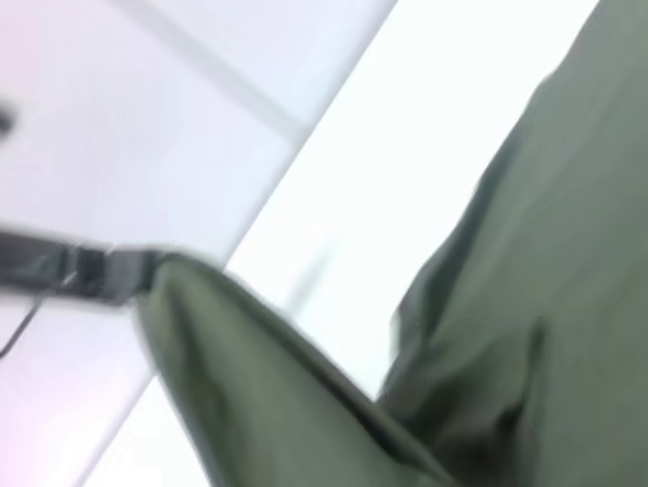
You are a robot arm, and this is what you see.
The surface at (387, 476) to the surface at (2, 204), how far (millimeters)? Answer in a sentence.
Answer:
The distance from the surface at (387, 476) to the surface at (2, 204) is 510 millimetres.
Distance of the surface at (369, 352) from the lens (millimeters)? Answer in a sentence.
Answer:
The distance from the camera to the surface at (369, 352) is 648 millimetres.
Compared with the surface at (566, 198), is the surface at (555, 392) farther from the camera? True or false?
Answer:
false
